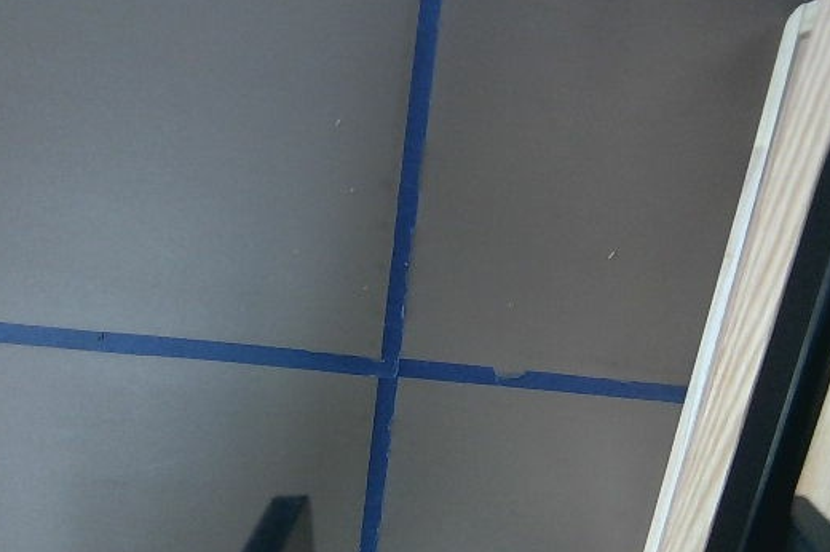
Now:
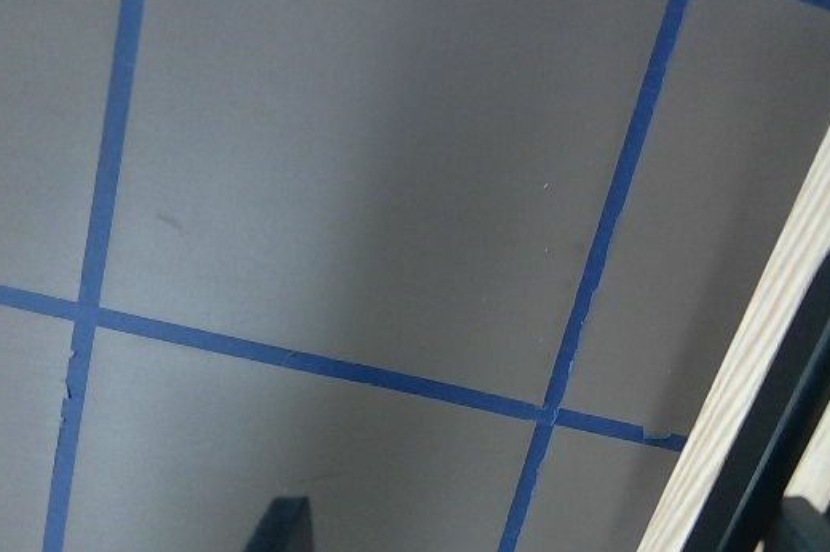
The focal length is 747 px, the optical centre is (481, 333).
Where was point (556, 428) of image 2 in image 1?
[400, 380]
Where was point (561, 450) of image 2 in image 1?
[409, 404]
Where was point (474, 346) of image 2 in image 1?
[296, 304]
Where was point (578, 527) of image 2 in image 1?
[445, 484]
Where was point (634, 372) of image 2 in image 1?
[472, 310]
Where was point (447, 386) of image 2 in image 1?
[275, 350]
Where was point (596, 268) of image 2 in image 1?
[410, 204]
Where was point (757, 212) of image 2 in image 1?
[571, 124]
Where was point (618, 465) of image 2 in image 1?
[474, 412]
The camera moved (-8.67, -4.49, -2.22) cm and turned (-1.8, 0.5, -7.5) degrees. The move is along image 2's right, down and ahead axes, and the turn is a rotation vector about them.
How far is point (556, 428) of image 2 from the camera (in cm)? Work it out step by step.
Match in image 1: (400, 380)
Lens distortion: small
With the camera's turn undone = (400, 380) rotated by (1.8, -0.5, 7.5) degrees = (390, 345)
Shift in x = 390 − 556 = -166 px
Pixels from centre = 390 − 481 = -91 px
Depth = (focal length × move right − pixels from centre × move ahead) ÷ shift = (747 × (-8.67) − (-91) × (-2.22)) ÷ (-166) = (-6476.49 − 202.02) ÷ (-166) = -6678.51 ÷ (-166) = 40.2 cm
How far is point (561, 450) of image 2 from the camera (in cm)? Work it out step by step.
Match in image 1: (409, 404)
Lens distortion: small
With the camera's turn undone = (409, 404) rotated by (1.8, -0.5, 7.5) degrees = (395, 370)
Shift in x = 395 − 561 = -166 px
Pixels from centre = 395 − 481 = -86 px
Depth = (focal length × move right − pixels from centre × move ahead) ÷ shift = (747 × (-8.67) − (-86) × (-2.22)) ÷ (-166) = (-6476.49 − 190.92) ÷ (-166) = -6667.41 ÷ (-166) = 40.2 cm
